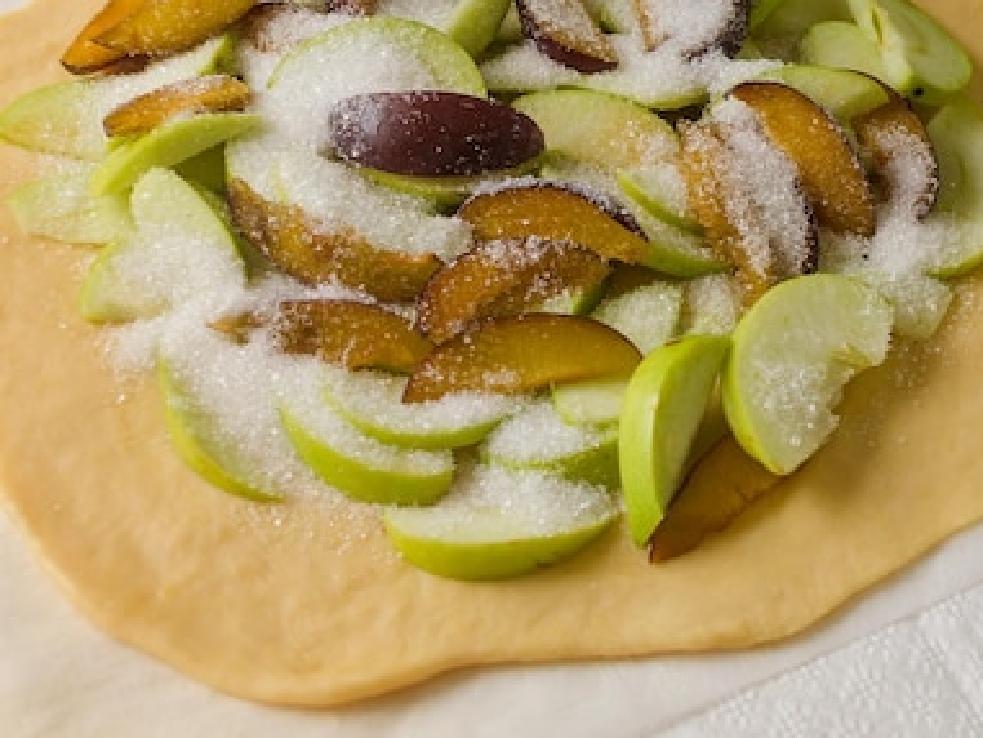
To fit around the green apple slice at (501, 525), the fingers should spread 3 cm.
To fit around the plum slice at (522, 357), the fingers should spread 2 cm.
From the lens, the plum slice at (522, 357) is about 71 cm away.
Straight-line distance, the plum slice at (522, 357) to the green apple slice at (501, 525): 5 cm.
